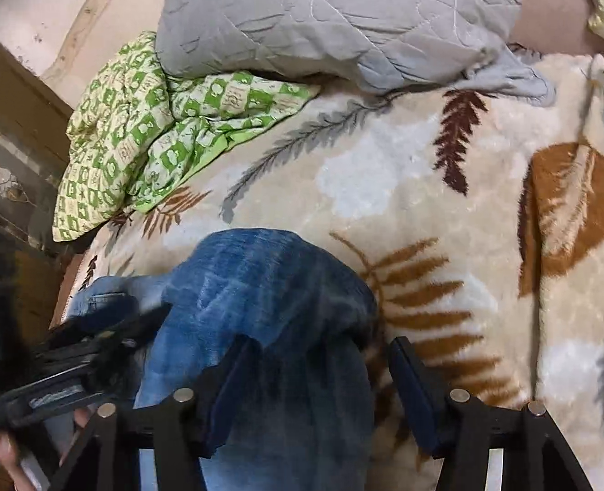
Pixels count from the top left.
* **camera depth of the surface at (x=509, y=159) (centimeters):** 16.3
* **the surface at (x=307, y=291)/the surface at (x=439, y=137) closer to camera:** surface at (x=307, y=291)
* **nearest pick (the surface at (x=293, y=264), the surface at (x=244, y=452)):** surface at (x=244, y=452)
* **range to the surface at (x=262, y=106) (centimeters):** 33.8
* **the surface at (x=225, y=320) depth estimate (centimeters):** 10.6
